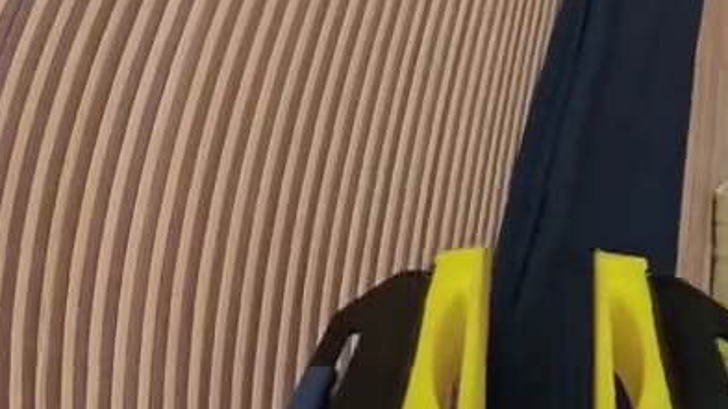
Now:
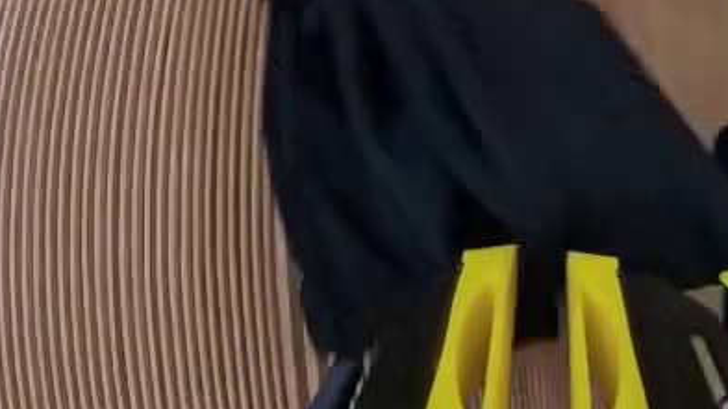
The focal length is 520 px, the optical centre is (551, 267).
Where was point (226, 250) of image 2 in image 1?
[489, 154]
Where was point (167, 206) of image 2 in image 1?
[453, 75]
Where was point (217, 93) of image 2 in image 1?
out of view
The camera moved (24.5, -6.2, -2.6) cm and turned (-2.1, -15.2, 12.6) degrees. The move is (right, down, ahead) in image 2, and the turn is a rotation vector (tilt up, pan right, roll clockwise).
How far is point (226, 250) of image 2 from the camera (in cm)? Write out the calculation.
In image 1: (489, 154)
Lens distortion: too large to triangulate
Depth by eye ≈ 31.1 cm
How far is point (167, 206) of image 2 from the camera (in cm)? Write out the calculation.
In image 1: (453, 75)
Lens distortion: too large to triangulate
Depth by eye ≈ 28.3 cm
